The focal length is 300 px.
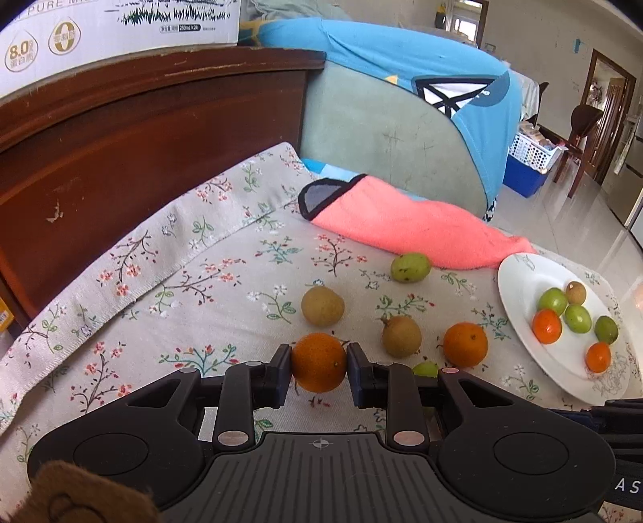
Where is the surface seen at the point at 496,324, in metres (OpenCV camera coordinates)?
(0.156, 0.054, 0.231)

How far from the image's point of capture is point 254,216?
30.8 centimetres

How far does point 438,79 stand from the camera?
1.074 feet

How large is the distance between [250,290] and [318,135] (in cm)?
32.8

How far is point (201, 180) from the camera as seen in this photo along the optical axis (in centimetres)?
29.3

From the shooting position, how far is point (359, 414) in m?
0.162

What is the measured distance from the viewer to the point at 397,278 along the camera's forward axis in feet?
0.833

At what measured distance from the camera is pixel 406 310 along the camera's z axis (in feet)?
0.760

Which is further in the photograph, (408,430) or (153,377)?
(153,377)

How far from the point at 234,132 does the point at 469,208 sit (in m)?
0.342

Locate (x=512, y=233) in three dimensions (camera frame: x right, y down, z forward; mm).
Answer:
(790, -127, 1064)

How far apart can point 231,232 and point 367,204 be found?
0.140m

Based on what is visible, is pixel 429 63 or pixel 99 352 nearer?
pixel 99 352

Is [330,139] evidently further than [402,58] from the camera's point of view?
Yes

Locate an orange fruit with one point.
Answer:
[318,361]

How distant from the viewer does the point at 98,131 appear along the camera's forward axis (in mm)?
165

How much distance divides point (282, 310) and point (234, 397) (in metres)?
0.140

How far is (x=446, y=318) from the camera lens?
0.755ft
